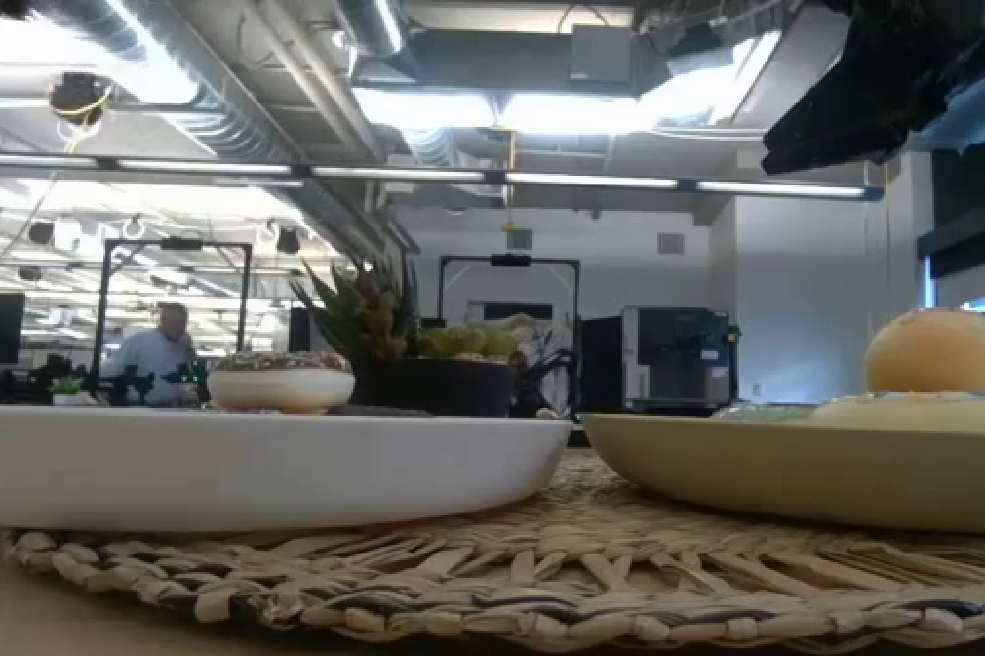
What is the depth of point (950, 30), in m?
0.285
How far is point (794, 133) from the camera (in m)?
0.363
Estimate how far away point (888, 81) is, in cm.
33.6
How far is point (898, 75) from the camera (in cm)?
32.3
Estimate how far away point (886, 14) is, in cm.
37.8
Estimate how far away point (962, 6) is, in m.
0.283
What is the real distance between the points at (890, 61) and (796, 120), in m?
0.053
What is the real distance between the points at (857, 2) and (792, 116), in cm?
9.7
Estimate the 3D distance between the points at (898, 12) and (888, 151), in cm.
9.7
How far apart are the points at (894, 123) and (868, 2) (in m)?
0.082
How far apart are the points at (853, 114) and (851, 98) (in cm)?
1.0
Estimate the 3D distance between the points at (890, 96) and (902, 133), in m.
0.102
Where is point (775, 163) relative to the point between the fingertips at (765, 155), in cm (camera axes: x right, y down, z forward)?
1.2, -0.1, 1.8
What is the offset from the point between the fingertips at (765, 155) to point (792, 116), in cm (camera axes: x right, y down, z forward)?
0.5, -1.2, -3.3
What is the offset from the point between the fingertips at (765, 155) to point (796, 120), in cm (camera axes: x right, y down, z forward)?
0.7, -1.0, -3.4
